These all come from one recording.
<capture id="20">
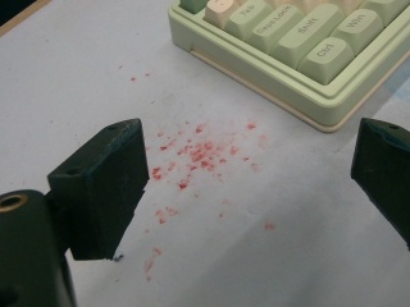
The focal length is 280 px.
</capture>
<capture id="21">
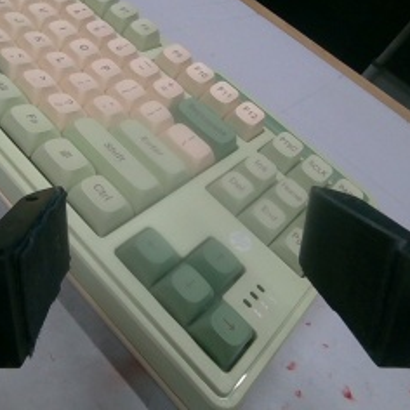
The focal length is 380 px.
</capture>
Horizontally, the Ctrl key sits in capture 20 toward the right.
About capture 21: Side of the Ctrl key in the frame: left.
